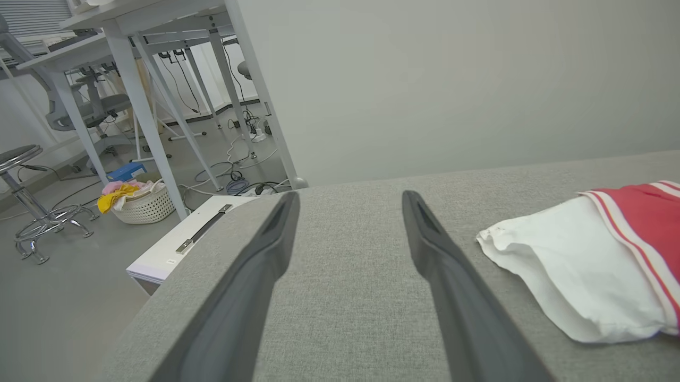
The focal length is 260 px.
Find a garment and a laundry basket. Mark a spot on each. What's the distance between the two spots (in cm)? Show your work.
Garment: at (104, 203), depth: about 105.3 cm
Laundry basket: at (145, 210), depth: about 110.2 cm
Offset across the image: about 14.6 cm
Depth offset = 110.2 - 105.3 = 4.9 cm
Straight-line distance = sqrt(offset across the image^2 + depth offset^2) = sqrt(14.6^2 + 4.9^2) = 15.4 cm
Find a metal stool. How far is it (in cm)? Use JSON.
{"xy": [50, 220], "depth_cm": 117.3}
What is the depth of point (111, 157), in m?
2.272
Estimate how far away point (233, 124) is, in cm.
241.4
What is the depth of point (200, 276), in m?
0.305
